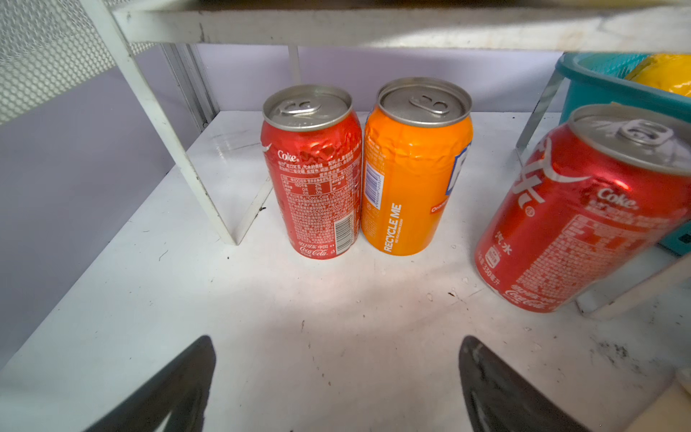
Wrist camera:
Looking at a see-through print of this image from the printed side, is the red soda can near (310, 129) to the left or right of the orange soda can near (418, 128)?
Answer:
left
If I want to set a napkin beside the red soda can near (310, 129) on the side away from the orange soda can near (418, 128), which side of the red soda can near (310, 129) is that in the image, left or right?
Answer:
left
